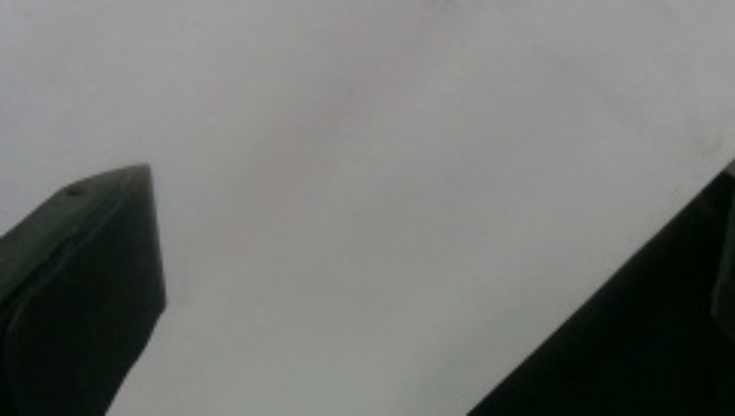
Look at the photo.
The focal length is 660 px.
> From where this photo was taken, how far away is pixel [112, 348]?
roughly 8.7 cm
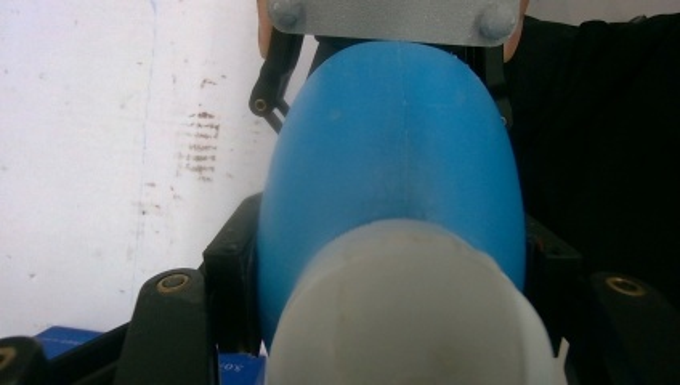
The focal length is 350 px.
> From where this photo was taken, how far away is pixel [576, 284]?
roughly 7.4 cm
